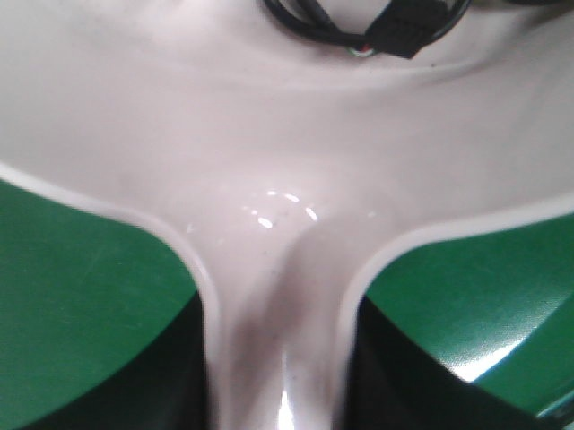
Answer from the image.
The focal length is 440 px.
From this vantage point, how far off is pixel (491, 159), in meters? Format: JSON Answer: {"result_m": 0.112}
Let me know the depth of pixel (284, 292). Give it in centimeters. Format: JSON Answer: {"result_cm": 10.5}
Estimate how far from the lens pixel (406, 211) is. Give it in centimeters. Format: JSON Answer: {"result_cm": 11.3}
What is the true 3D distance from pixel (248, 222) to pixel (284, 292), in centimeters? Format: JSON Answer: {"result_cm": 1.9}
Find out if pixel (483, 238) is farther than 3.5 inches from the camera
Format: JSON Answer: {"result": true}
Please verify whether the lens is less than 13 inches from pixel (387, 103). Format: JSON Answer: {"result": true}
